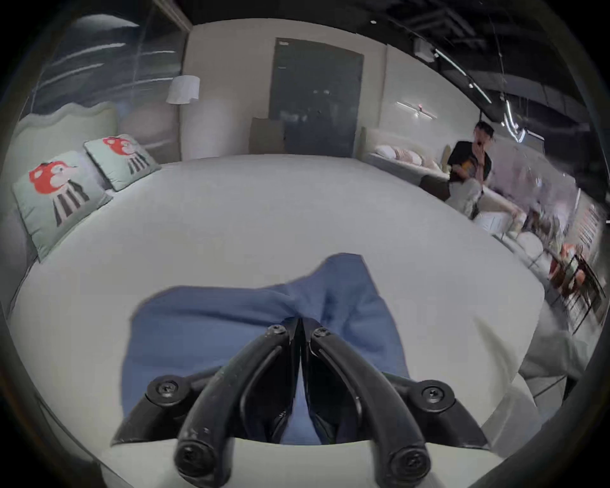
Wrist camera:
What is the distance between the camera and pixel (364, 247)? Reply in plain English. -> Its depth is about 28 cm.
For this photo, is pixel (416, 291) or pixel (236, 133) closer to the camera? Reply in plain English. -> Pixel (416, 291), by the look of it.
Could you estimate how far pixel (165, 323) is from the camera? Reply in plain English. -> It's 14 cm away.
